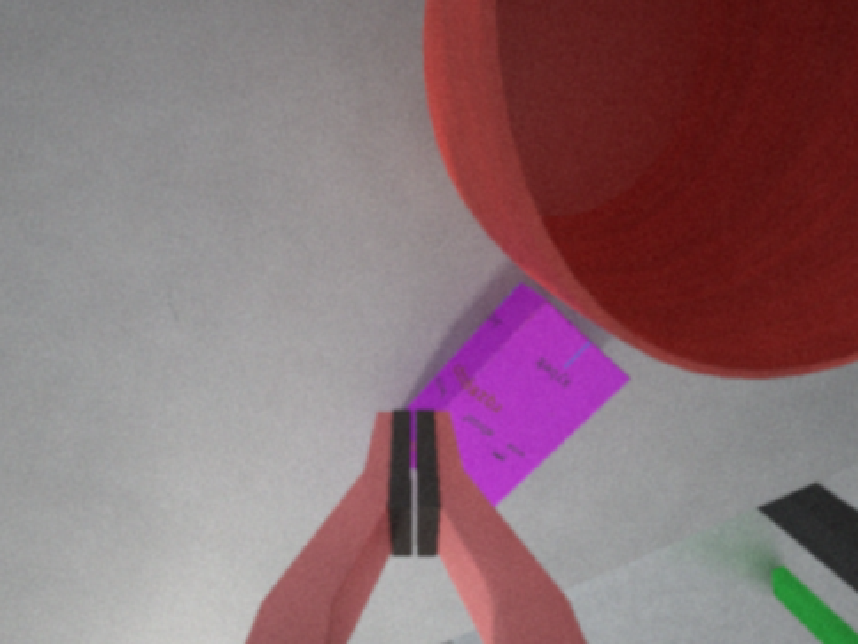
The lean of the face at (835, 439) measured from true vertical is 90°.
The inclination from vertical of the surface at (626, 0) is 90°.
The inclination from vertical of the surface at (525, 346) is 90°.
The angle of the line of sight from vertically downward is 23°.
